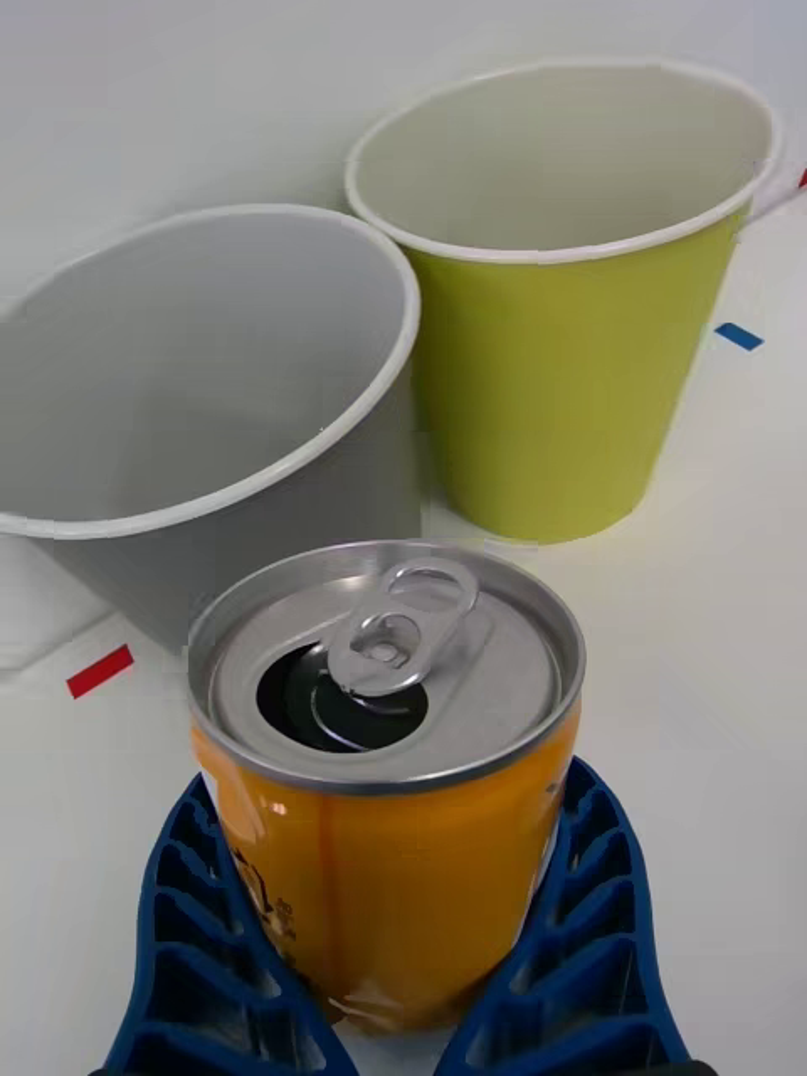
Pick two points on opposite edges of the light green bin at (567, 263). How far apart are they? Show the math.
Actual size ~ 23.9 cm
Opposite edges: (532, 65), (659, 450)
Size in pixels = sqrt((659 - 532)**2 + (450 - 65)**2) = 405 px
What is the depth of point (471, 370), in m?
0.338
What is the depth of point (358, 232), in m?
0.299
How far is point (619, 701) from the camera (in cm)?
38.6
